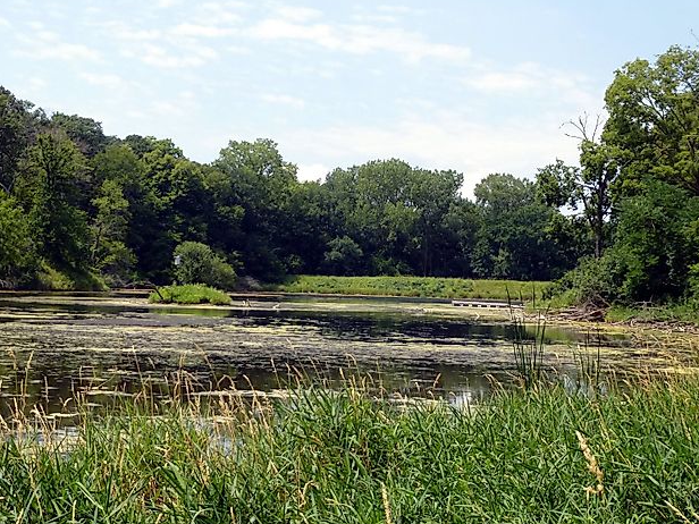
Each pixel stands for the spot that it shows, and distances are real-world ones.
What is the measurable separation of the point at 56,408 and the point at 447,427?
6492 mm

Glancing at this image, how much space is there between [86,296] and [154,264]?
2767cm

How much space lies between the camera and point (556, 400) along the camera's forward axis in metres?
7.92

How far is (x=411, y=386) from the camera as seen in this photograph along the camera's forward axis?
48.0 feet

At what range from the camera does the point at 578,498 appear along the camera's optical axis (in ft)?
18.3

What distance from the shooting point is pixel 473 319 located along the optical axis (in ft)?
129

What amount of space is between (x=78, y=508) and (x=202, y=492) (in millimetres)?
706

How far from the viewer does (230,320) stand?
3235 centimetres

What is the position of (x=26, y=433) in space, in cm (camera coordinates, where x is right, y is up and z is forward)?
(-251, -134, 707)

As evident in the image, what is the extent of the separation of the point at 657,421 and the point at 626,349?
15163 millimetres

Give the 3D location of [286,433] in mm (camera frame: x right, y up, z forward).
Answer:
(-488, -1329, 7063)

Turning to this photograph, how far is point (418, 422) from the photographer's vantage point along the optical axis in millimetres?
7178

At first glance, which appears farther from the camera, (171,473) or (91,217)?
(91,217)

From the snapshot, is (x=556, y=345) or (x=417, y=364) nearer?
(x=417, y=364)

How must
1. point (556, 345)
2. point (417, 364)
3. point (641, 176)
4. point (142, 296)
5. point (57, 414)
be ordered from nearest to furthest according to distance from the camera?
point (57, 414) → point (417, 364) → point (556, 345) → point (641, 176) → point (142, 296)

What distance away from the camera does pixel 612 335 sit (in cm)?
2842

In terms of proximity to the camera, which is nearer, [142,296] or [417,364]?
[417,364]

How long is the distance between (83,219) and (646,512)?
63.3 meters

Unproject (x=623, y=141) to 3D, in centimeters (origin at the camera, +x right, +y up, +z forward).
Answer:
(1360, 600, 4555)

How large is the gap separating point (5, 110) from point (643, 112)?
1828 inches

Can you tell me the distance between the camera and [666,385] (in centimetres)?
950

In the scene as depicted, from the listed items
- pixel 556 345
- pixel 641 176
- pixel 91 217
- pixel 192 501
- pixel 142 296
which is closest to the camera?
pixel 192 501

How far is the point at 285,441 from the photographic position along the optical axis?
7040 mm
